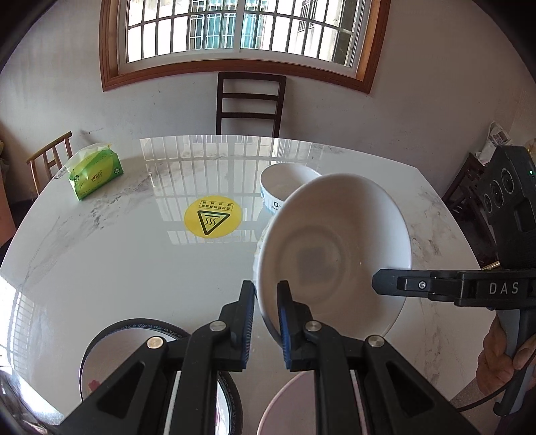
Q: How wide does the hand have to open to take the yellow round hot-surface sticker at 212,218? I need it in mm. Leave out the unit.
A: 100
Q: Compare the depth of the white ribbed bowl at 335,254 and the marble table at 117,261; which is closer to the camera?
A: white ribbed bowl
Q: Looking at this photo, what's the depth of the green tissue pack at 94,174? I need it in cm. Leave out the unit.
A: 32.5
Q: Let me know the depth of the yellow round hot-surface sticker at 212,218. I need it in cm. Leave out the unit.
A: 32.9
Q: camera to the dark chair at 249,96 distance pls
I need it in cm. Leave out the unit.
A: 87.8
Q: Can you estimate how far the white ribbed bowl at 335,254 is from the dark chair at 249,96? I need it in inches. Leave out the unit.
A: 39.9
